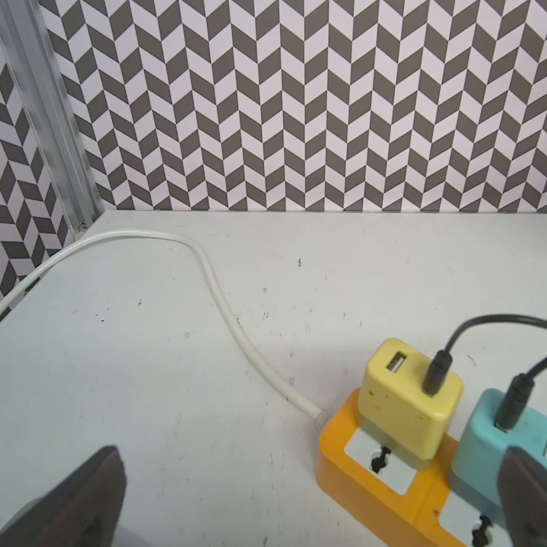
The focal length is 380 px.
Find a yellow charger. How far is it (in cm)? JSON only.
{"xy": [410, 403], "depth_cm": 16.9}
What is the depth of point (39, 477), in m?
0.212
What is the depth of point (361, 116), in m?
0.454
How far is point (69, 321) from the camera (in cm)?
31.8
